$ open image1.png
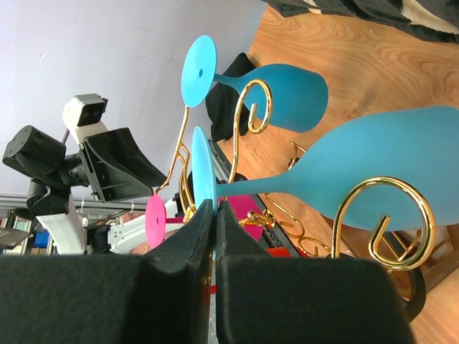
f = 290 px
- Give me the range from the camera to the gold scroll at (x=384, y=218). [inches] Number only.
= 6.2
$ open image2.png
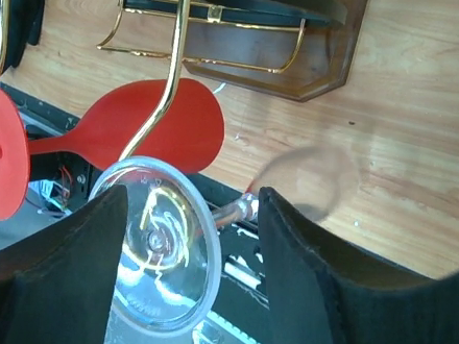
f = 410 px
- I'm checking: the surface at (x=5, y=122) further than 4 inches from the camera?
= yes
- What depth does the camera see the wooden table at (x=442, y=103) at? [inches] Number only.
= 12.9
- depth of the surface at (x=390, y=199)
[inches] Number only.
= 14.3
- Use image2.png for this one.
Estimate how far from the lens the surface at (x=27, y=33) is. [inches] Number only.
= 26.1
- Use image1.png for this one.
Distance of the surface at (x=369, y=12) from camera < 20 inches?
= yes
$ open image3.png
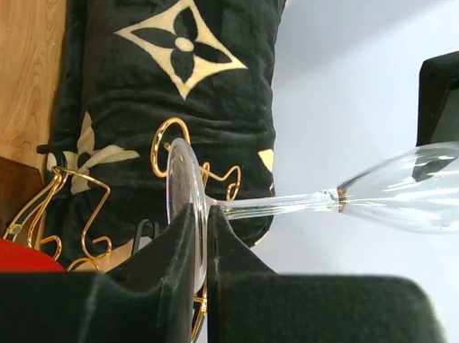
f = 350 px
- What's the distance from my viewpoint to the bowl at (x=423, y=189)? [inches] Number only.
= 7.3
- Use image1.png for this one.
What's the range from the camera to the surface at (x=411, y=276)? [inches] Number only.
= 13.4
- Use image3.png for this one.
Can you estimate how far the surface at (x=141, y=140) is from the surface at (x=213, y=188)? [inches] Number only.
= 4.7
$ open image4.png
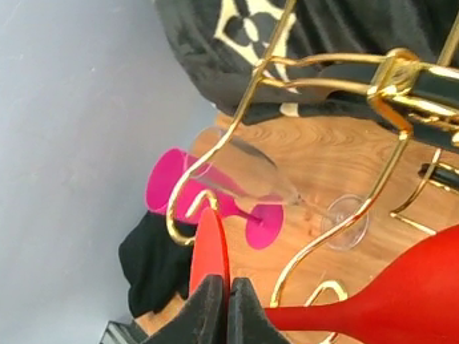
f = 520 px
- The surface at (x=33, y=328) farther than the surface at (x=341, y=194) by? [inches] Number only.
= 10.4
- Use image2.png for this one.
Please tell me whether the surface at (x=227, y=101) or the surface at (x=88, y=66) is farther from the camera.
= surface at (x=88, y=66)
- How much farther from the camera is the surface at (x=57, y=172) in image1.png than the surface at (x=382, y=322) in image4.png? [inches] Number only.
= 11.0
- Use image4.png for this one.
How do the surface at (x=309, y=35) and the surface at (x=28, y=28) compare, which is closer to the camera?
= surface at (x=309, y=35)
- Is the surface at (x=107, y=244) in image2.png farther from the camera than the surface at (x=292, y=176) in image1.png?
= no
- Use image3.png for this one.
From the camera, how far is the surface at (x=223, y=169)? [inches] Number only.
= 19.6
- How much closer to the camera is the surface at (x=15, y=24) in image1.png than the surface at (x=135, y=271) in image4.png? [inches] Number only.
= 9.6
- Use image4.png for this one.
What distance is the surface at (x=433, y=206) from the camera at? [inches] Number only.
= 20.2
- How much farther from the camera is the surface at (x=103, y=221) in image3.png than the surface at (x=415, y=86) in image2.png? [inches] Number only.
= 5.8
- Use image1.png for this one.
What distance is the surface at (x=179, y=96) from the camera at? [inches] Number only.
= 33.2
